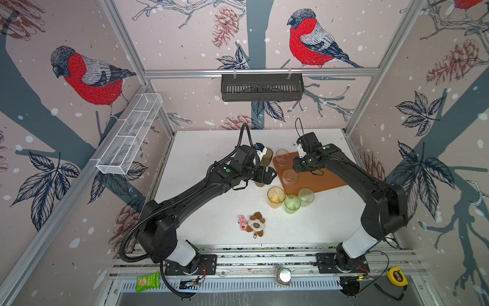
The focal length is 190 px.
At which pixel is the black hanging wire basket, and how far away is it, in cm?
(288, 86), 95.4 cm
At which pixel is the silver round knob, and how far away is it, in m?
(283, 275), 0.629 m
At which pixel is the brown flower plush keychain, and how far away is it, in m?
(256, 223), 0.820 m
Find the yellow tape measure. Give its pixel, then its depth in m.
(395, 275), 0.698 m
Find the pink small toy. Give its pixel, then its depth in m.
(243, 223), 0.818 m
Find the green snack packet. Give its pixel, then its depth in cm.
(146, 282), 69.2 cm
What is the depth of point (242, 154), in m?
0.610
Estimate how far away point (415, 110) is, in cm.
73.8
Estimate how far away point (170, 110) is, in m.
1.135
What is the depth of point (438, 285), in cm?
69.7
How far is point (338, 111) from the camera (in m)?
1.161
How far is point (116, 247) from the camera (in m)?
0.769
